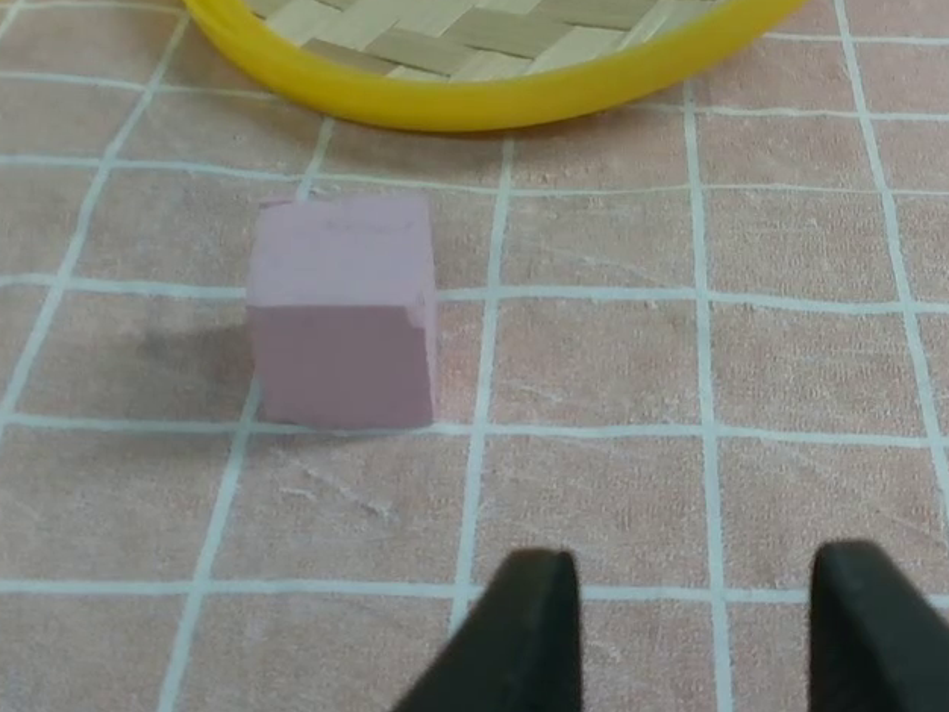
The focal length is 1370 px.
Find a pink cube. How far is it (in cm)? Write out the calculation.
Position in the image: (341, 303)
Edge pixels: (341, 199), (341, 427)
Size in pixels = 427 − 199 = 228 px
Physical size ≈ 4.7 cm
Distance = focal length × physical size ÷ size in pixels = 1370 × 4.7 ÷ 228 = 28.2 cm
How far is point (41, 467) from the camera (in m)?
0.276
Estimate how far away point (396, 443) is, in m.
0.283
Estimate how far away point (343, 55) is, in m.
0.381
